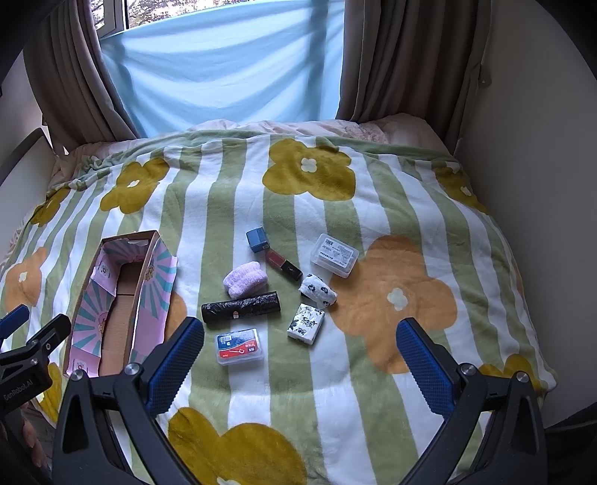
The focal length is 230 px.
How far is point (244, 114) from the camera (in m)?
0.91
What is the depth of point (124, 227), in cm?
47.7
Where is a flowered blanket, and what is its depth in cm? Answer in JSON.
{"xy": [338, 410], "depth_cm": 28.8}
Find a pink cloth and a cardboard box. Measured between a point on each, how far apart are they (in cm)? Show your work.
Pink cloth: pixel (245, 278), depth ≈ 41.2 cm
Cardboard box: pixel (121, 310), depth ≈ 37.4 cm
Difference across the image ≈ 29.7 cm
Depth difference = 41.2 - 37.4 = 3.8 cm
Distance = sqrt(difference across the image^2 + depth difference^2) = sqrt(29.7^2 + 3.8^2) = 29.9 cm
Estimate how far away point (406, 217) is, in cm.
46.1
